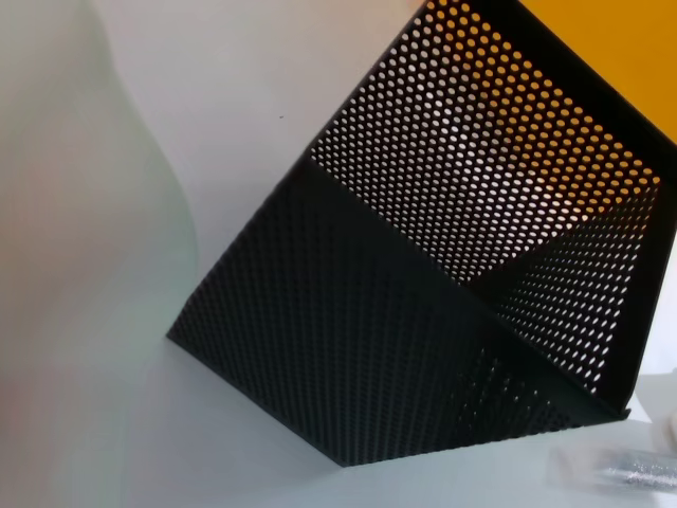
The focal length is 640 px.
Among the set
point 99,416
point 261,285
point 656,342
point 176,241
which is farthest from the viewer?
point 656,342

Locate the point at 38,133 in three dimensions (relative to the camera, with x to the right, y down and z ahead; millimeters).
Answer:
(-90, -38, 201)

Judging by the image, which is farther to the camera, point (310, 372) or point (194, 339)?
point (194, 339)

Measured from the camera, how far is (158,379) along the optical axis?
0.190 m

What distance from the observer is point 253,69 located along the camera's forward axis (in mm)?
247

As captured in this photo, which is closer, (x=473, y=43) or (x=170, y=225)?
(x=473, y=43)

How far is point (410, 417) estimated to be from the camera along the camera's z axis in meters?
0.152

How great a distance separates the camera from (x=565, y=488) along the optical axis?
0.236 meters

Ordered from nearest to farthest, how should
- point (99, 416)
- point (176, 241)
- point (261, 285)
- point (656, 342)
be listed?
1. point (261, 285)
2. point (99, 416)
3. point (176, 241)
4. point (656, 342)

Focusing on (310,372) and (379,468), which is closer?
(310,372)

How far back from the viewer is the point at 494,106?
165 millimetres

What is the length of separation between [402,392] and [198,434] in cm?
7.4

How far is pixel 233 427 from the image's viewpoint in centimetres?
19.4

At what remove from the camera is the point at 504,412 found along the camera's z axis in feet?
0.422

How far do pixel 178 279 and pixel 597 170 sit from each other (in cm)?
12.5

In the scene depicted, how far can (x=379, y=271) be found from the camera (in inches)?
4.55

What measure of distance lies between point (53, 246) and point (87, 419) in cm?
5.2

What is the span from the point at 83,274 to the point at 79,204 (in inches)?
0.90

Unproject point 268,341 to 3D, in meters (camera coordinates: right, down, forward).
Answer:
(-0.016, 0.021, 0.161)

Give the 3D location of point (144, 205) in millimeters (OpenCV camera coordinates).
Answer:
(-60, -16, 208)

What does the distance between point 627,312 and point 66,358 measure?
5.66 inches

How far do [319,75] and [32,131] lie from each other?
0.365ft

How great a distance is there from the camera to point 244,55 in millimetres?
247
